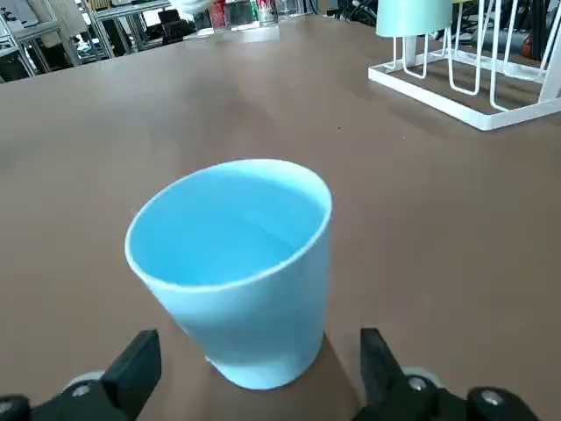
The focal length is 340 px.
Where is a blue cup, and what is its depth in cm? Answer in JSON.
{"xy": [229, 246], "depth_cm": 17.1}
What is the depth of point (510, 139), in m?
0.295
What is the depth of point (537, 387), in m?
0.139
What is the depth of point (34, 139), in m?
0.517
